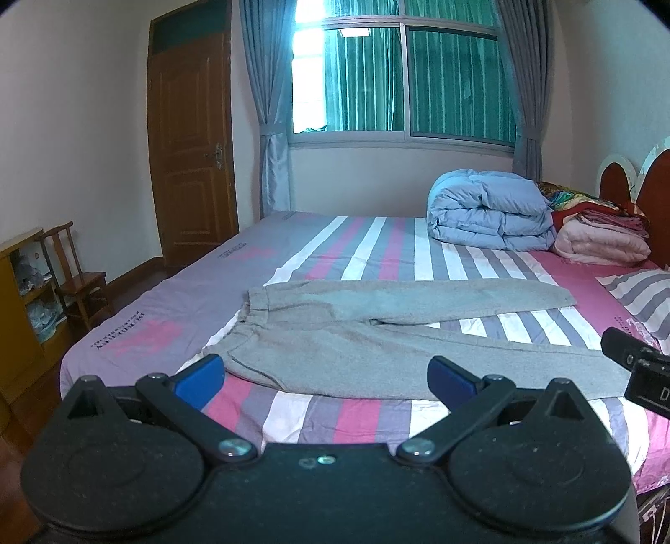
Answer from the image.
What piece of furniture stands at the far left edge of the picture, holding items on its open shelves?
It is a yellowish-brown wooden cabinet.

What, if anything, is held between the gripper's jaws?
The gripper isn't holding anything.

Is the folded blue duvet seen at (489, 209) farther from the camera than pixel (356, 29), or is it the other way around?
Pixel (356, 29)

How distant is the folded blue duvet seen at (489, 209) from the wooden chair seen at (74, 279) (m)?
2.29 m

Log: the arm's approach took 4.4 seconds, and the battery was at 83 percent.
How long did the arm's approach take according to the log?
4.4 seconds

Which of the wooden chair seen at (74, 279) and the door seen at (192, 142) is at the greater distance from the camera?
The door

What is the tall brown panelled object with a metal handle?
It is a wooden door.

